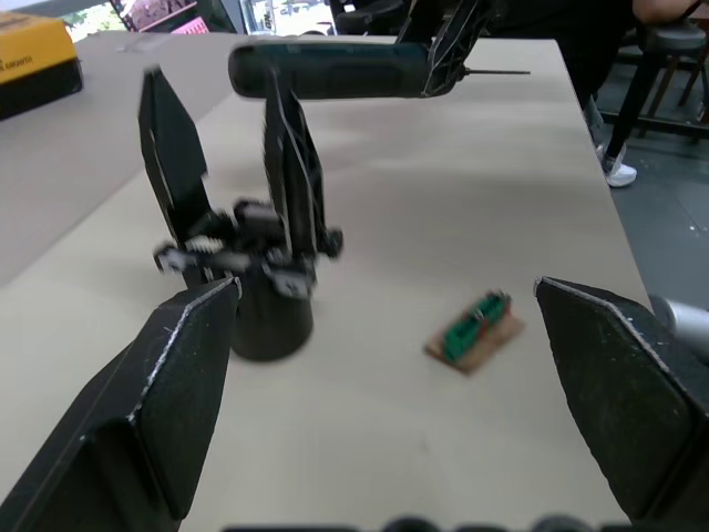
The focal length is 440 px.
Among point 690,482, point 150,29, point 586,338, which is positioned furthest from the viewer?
point 150,29

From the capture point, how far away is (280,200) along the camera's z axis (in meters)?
0.168

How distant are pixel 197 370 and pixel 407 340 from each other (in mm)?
166

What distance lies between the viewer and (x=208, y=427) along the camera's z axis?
0.081 m

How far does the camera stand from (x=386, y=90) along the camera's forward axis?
12.27 inches

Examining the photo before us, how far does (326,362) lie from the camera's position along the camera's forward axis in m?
0.223

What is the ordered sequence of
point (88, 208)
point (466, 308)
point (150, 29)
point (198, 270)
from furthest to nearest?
point (150, 29) > point (88, 208) > point (466, 308) > point (198, 270)

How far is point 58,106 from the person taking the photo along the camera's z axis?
50.3cm

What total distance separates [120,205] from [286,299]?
216 mm

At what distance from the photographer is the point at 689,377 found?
6.0 centimetres

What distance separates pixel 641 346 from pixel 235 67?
10.49 inches

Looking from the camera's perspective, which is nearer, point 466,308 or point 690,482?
point 690,482

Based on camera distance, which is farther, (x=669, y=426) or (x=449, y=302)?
(x=449, y=302)

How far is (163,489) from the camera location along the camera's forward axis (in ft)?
0.210

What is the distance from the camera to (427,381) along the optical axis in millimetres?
211

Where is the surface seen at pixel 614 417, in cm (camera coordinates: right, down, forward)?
(4.4, 2.6, 7.3)

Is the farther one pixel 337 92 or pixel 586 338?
pixel 337 92

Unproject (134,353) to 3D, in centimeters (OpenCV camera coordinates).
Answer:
(-3.4, 1.4, 6.7)

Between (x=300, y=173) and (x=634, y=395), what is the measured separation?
0.128m

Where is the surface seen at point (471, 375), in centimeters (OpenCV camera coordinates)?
(5.8, 5.5, 21.3)

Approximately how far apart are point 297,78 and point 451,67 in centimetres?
11.6

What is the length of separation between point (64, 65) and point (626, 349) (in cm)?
63.1

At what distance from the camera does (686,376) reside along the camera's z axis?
6.1cm
